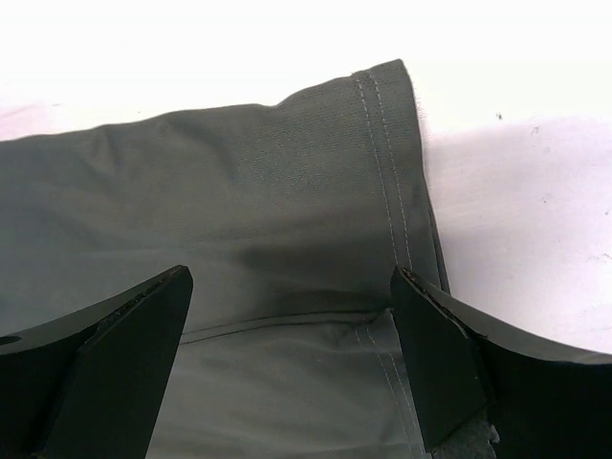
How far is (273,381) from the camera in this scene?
0.219m

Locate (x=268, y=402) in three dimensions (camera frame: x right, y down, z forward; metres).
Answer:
(-0.023, 0.100, 0.223)

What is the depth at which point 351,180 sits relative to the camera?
0.588 feet

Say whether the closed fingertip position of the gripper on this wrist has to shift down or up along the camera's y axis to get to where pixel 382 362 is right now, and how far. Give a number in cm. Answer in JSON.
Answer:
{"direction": "down", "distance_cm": 5.3}

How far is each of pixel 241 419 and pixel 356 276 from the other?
0.120m

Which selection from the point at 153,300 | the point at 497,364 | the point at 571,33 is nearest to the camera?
the point at 497,364

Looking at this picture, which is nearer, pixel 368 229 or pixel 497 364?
pixel 497 364

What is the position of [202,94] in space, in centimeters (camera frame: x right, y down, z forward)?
(-5.0, -6.7, 17.8)

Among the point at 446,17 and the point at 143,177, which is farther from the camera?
the point at 143,177

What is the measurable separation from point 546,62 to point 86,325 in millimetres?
188

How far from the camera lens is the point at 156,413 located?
4.66 inches

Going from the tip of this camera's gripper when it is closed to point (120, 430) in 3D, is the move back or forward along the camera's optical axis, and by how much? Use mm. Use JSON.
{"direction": "back", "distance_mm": 55}

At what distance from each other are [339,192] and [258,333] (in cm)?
9.2

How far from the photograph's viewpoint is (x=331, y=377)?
212 mm

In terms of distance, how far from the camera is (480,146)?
16.6 cm

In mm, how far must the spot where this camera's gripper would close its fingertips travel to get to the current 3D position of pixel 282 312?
62

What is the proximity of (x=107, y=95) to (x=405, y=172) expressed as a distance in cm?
15.1

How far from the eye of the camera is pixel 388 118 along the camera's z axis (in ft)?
0.552

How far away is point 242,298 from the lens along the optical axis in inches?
8.12

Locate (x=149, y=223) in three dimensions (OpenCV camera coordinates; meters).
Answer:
(-0.085, -0.006, 0.202)

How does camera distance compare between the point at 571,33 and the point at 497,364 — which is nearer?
the point at 497,364

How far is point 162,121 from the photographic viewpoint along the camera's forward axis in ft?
0.606

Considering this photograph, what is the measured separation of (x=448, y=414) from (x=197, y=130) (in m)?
0.159

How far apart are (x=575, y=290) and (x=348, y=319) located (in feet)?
0.361

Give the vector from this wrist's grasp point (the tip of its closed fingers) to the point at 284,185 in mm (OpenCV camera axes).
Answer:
(-4, -41, 35)

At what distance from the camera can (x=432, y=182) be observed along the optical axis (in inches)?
6.82

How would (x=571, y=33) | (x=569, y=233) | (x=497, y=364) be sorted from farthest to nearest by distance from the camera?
1. (x=569, y=233)
2. (x=571, y=33)
3. (x=497, y=364)
